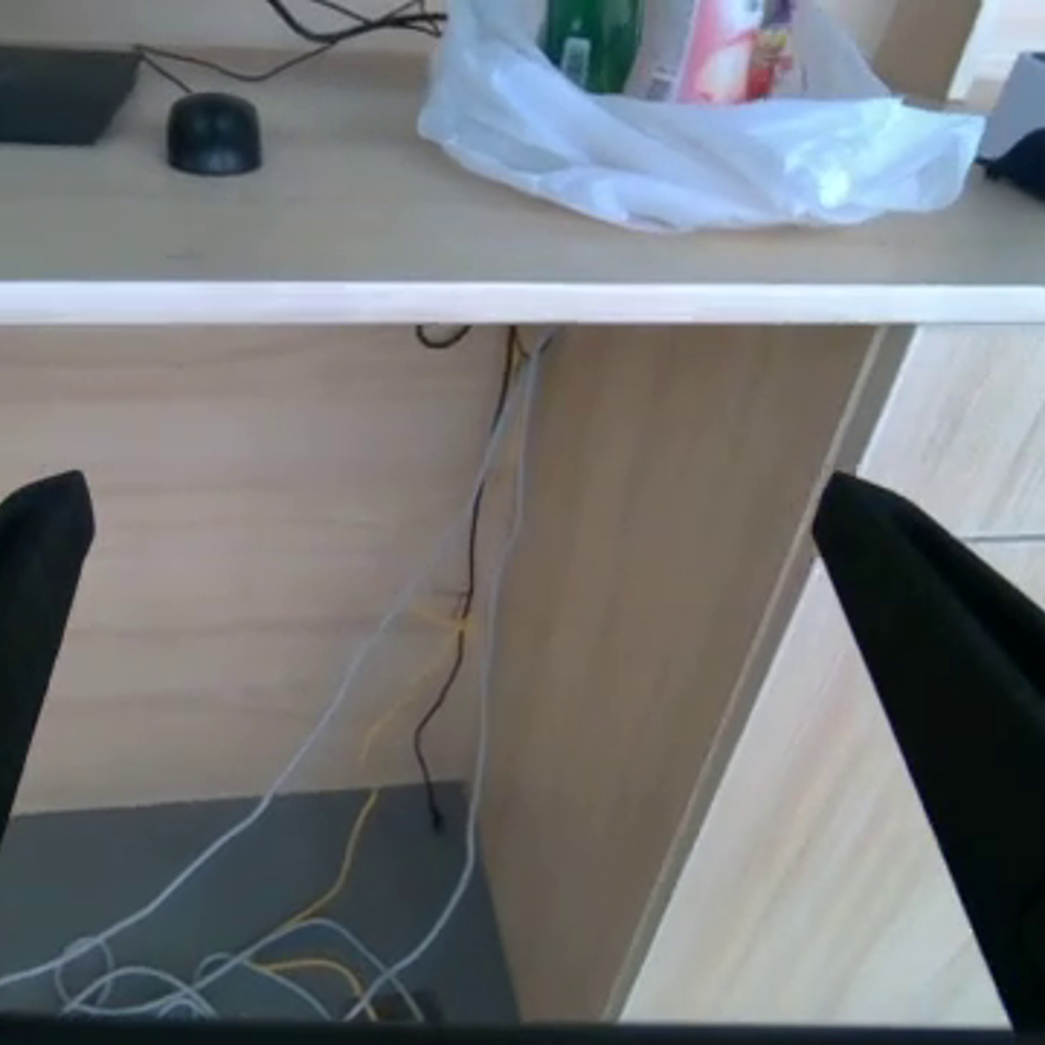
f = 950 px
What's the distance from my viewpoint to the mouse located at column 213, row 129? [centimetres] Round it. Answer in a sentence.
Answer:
Relative to the camera, the mouse located at column 213, row 129 sits at a depth of 49 cm.
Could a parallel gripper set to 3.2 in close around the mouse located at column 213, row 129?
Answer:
Yes
